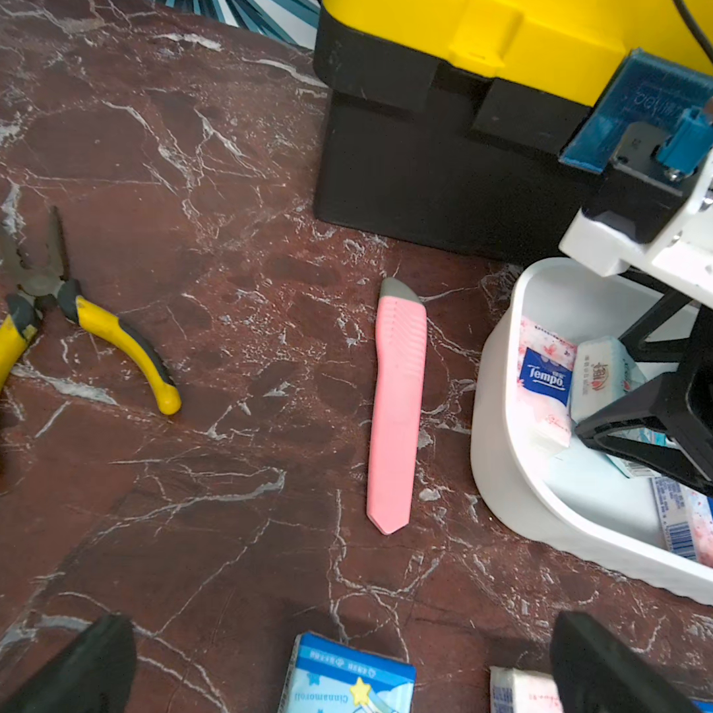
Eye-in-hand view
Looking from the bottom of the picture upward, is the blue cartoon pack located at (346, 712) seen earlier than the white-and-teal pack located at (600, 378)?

yes

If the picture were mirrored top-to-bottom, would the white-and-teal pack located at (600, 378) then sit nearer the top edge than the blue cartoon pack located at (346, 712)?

no

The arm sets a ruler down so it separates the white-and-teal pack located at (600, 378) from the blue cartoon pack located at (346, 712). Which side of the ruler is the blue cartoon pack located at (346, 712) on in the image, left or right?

left

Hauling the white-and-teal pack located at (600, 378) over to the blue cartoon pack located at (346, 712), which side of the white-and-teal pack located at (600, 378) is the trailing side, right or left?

right

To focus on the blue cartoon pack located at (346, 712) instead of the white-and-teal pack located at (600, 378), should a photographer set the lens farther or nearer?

nearer

